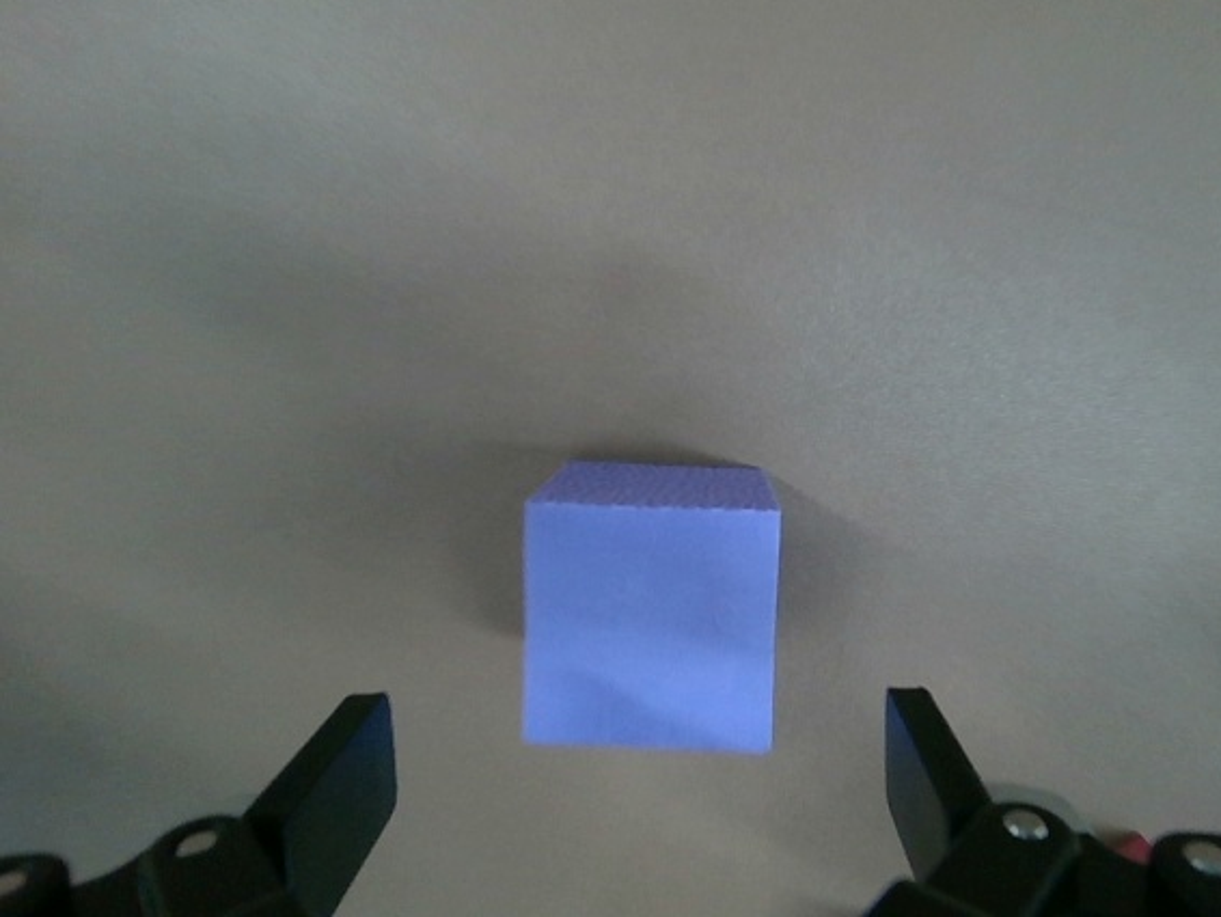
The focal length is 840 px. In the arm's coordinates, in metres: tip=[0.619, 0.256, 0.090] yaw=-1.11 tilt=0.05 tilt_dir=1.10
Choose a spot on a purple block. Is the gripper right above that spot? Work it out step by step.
Purple block: at (650, 555)
Going straight down, the gripper lands at: (651, 651)
Offset right in the picture ≈ 0.000 m
Offset up in the picture ≈ 0.022 m
Picture right, in the arm's axes = (cos(yaw), sin(yaw)) = (cos(-1.11), sin(-1.11)) = (0.445, -0.896)
Picture up, in the arm's axes = (-sin(yaw), cos(yaw)) = (0.896, 0.445)
Move = offset right × picture right + offset up × picture up = 0.000 × (0.445, -0.896) + 0.022 × (0.896, 0.445) = (0.020, 0.010) m
Target = tip + move = (0.619, 0.256) + (0.020, 0.010) = (0.639, 0.266) m
Distance to move = √(0.020² + 0.010²) = 0.022 m
Lined up (within 0.02 m)? 0.022 ≥ 0.02, so no
